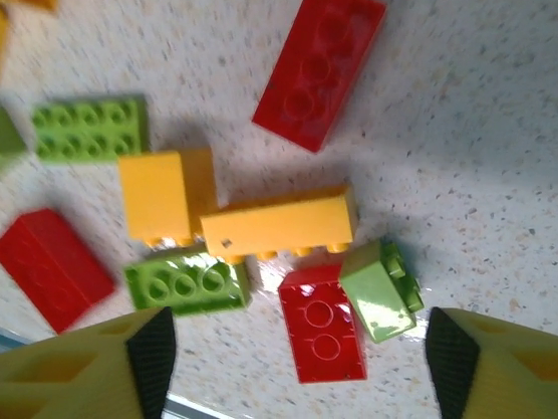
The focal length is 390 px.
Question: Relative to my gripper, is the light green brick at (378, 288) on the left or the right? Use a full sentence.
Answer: The light green brick at (378, 288) lies to the gripper's right.

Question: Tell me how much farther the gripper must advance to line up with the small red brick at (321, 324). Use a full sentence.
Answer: Counting only the direction the gripper points, the small red brick at (321, 324) is ahead of the jaw tips by 60 mm.

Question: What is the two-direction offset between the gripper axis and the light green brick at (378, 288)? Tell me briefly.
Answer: Shift 32 mm right and 35 mm down.

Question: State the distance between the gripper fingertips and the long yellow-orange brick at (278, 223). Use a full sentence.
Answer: From the fingertips, the distance to the long yellow-orange brick at (278, 223) comes to 72 mm.

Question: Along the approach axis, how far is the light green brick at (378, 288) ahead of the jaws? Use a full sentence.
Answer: In the pointing direction, the distance still to close between the jaws and the light green brick at (378, 288) is 54 mm.

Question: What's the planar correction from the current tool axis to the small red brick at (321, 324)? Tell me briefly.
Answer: Go 10 mm right and 61 mm down.

